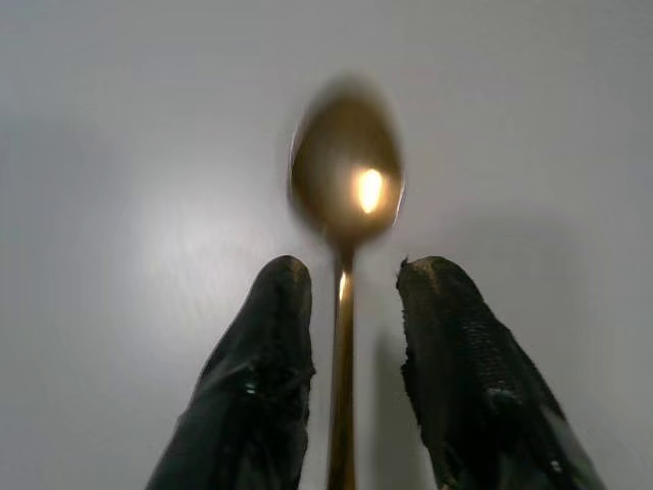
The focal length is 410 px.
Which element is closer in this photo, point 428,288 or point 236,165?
point 428,288

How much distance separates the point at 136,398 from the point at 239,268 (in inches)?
1.67

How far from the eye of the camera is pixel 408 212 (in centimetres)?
13.3

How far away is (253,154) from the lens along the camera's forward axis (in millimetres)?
134

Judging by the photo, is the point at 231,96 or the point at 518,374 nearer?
the point at 518,374

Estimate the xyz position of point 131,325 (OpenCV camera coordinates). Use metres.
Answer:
(-0.053, 0.023, 0.111)

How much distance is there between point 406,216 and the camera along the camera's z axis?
0.132 meters

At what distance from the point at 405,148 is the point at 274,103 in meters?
0.048

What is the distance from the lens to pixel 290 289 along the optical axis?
80 mm

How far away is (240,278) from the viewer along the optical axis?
120mm

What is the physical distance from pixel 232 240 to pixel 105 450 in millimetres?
61

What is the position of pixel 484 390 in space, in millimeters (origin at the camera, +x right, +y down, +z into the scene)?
(24, 23, 62)

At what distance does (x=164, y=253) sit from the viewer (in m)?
0.119

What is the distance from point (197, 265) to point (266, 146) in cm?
4.5

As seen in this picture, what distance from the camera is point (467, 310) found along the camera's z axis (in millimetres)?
72

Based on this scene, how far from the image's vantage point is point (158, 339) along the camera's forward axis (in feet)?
0.362

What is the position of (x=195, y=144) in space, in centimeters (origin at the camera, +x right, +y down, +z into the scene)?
(-4.2, -3.1, 13.3)

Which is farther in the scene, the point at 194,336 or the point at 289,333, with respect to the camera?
the point at 194,336

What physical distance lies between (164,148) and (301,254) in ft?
0.182

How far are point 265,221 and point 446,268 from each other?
0.062 meters

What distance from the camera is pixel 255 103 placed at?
14.2cm
